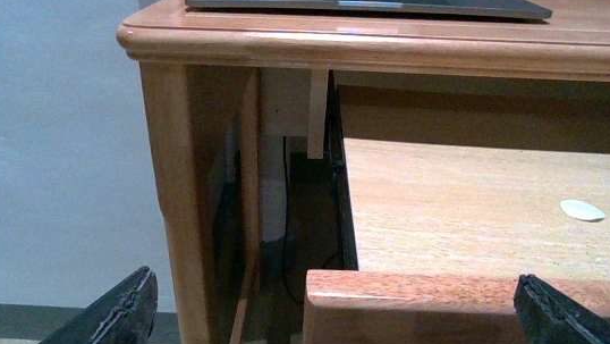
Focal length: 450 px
i need the depth for the small white disc 27.7cm
Would lining up on the small white disc mean heading right? Yes or no? yes
